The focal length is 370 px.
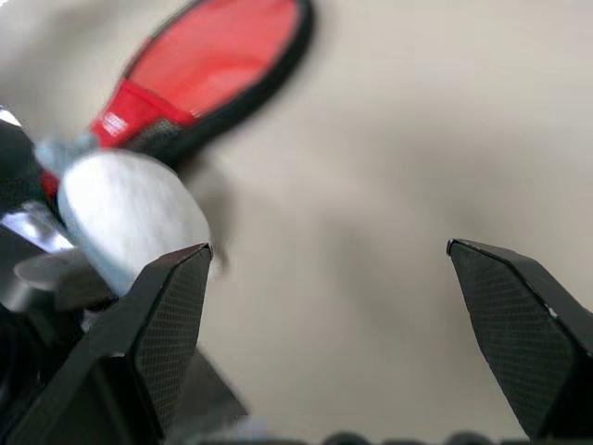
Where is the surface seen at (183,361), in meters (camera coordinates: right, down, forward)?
(-0.023, 0.030, 0.078)

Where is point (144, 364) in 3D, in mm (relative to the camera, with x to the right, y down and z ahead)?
(-24, 24, 60)

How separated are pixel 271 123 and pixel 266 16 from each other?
4.03 inches

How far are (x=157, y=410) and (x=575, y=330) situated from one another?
72mm

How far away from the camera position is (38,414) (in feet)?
0.168

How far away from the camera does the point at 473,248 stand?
9.2 centimetres

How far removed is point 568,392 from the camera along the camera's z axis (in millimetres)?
61

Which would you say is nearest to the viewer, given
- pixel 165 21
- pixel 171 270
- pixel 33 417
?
pixel 33 417

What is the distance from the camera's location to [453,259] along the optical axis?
0.105m

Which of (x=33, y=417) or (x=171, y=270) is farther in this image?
(x=171, y=270)

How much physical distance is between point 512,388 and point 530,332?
15mm

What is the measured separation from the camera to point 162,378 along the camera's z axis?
67 millimetres

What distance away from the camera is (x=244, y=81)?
0.266 meters

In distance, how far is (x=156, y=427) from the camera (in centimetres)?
6.4

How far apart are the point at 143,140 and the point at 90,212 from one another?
0.363ft

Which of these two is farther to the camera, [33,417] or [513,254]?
[513,254]

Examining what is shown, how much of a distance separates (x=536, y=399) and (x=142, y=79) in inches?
13.47

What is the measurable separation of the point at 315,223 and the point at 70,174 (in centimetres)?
12.5

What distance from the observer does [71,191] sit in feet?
0.558

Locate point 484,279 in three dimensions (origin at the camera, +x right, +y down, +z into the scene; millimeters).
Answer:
(45, 13, 86)

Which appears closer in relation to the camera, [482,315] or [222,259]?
[482,315]

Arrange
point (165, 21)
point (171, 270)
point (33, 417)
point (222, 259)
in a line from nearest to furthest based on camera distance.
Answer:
point (33, 417)
point (171, 270)
point (222, 259)
point (165, 21)

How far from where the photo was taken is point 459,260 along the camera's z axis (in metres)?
0.101
